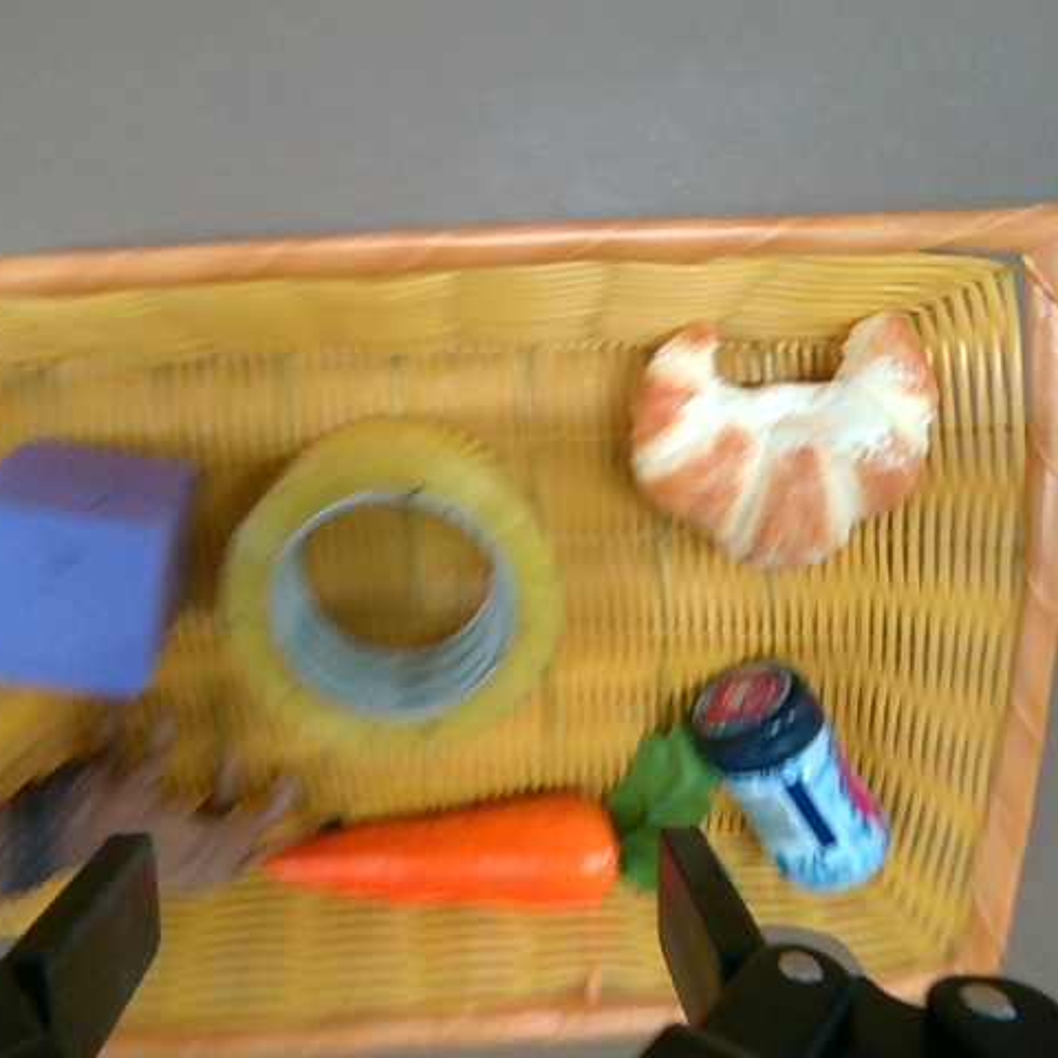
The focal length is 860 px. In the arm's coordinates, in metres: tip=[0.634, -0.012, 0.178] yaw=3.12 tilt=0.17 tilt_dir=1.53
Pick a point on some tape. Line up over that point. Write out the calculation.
Tape: pixel (351, 688)
Spot straight below the gripper: (433, 562)
Gap right in the picture ≈ -0.029 m
Gap up in the picture ≈ -0.035 m
Picture right, in the arm's axes = (cos(yaw), sin(yaw)) = (cos(3.12), sin(3.12)) = (-1.000, 0.022)
Picture up, in the arm's axes = (-sin(yaw), cos(yaw)) = (-0.022, -1.000)
Move = gap right × picture right + gap up × picture up = -0.029 × (-1.000, 0.022) + (-0.035) × (-0.022, -1.000) = (0.030, 0.034) m
Goal = tip + move = (0.634, -0.012) + (0.030, 0.034) = (0.664, 0.022) m
Length of the move = √(0.030² + 0.034²) = 0.045 m
Lined up to begin with (within 0.02 m)? 0.045 ≥ 0.02, so no
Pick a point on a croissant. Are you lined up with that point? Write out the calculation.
Croissant: pixel (772, 468)
Spot straight below the gripper: (433, 562)
Gap right in the picture ≈ 0.112 m
Gap up in the picture ≈ 0.044 m
Picture right, in the arm's axes = (cos(yaw), sin(yaw)) = (cos(3.12), sin(3.12)) = (-1.000, 0.022)
Picture up, in the arm's axes = (-sin(yaw), cos(yaw)) = (-0.022, -1.000)
Move = gap right × picture right + gap up × picture up = 0.112 × (-1.000, 0.022) + 0.044 × (-0.022, -1.000) = (-0.113, -0.042) m
Goal = tip + move = (0.634, -0.012) + (-0.113, -0.042) = (0.521, -0.054) m
Length of the move = √((-0.113)² + (-0.042)²) = 0.121 m
Lined up (within 0.02 m)? 0.121 ≥ 0.02, so no
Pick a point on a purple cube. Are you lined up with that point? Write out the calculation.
Purple cube: pixel (71, 530)
Spot straight below the gripper: (433, 562)
Gap right in the picture ≈ -0.106 m
Gap up in the picture ≈ 0.034 m
Picture right, in the arm's axes = (cos(yaw), sin(yaw)) = (cos(3.12), sin(3.12)) = (-1.000, 0.022)
Picture up, in the arm's axes = (-sin(yaw), cos(yaw)) = (-0.022, -1.000)
Move = gap right × picture right + gap up × picture up = -0.106 × (-1.000, 0.022) + 0.034 × (-0.022, -1.000) = (0.105, -0.036) m
Goal = tip + move = (0.634, -0.012) + (0.105, -0.036) = (0.739, -0.048) m
Length of the move = √(0.105² + (-0.036)²) = 0.111 m
Lined up (within 0.02 m)? 0.111 ≥ 0.02, so no
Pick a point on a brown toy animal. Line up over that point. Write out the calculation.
Brown toy animal: pixel (47, 832)
Spot straight below the gripper: (433, 562)
Gap right in the picture ≈ -0.135 m
Gap up in the picture ≈ -0.077 m
Picture right, in the arm's axes = (cos(yaw), sin(yaw)) = (cos(3.12), sin(3.12)) = (-1.000, 0.022)
Picture up, in the arm's axes = (-sin(yaw), cos(yaw)) = (-0.022, -1.000)
Move = gap right × picture right + gap up × picture up = -0.135 × (-1.000, 0.022) + (-0.077) × (-0.022, -1.000) = (0.137, 0.074) m
Goal = tip + move = (0.634, -0.012) + (0.137, 0.074) = (0.771, 0.062) m
Length of the move = √(0.137² + 0.074²) = 0.156 m
Lined up to begin with (within 0.02 m)? 0.156 ≥ 0.02, so no
